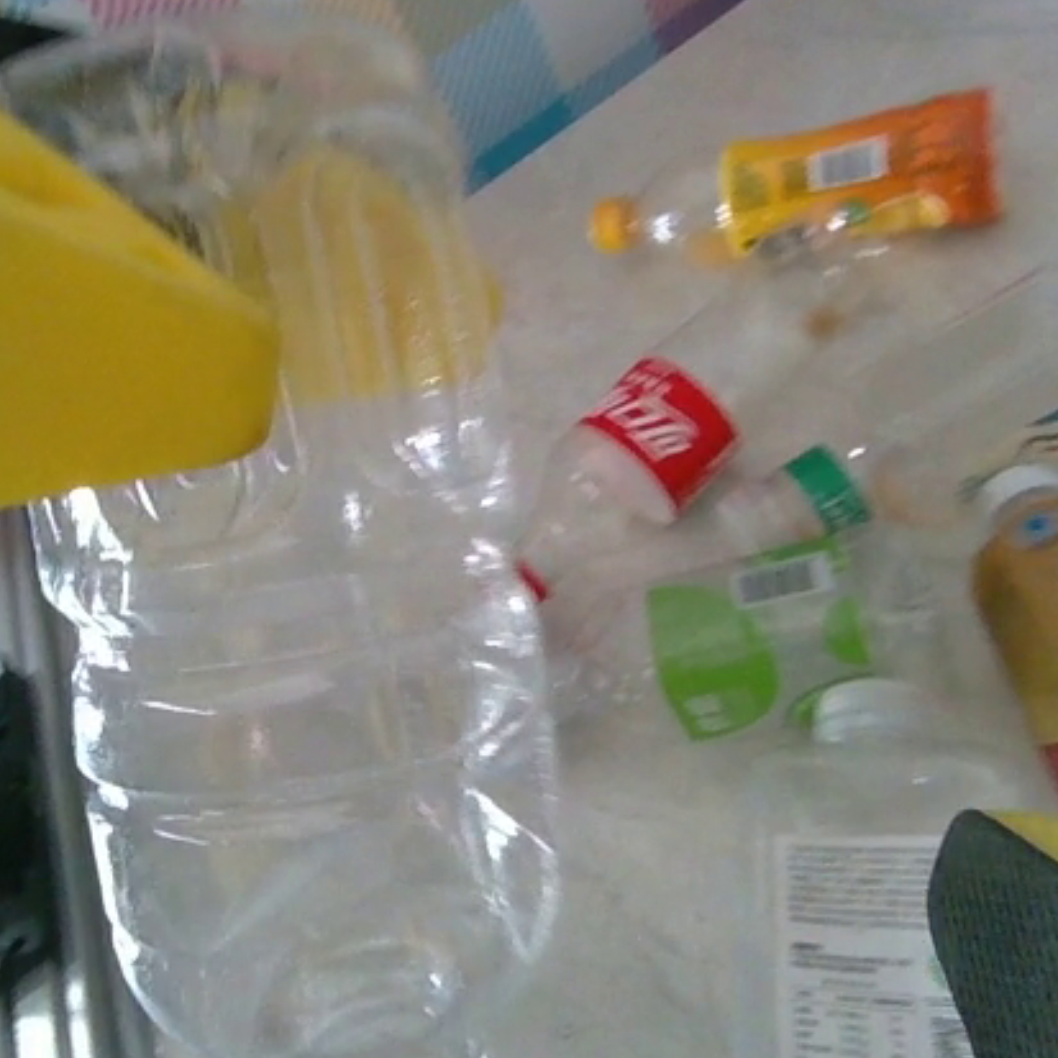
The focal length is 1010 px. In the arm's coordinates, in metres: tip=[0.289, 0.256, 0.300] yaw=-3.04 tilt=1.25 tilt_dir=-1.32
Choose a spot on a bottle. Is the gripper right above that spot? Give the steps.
Bottle: at (849, 1015)
Spot straight below the gripper: below the picture
Offset right in the picture ≈ 0.019 m
Offset up in the picture ≈ 0.045 m
Picture right, in the arm's axes = (cos(yaw), sin(yaw)) = (cos(-3.04), sin(-3.04)) = (-0.995, -0.101)
Picture up, in the arm's axes = (-sin(yaw), cos(yaw)) = (0.101, -0.995)
Move = offset right × picture right + offset up × picture up = 0.019 × (-0.995, -0.101) + 0.045 × (0.101, -0.995) = (-0.014, -0.047) m
Target = tip + move = (0.289, 0.256) + (-0.014, -0.047) = (0.275, 0.209) m
Length of the move = √((-0.014)² + (-0.047)²) = 0.049 m
Lined up (within 0.02 m)? 0.049 ≥ 0.02, so no
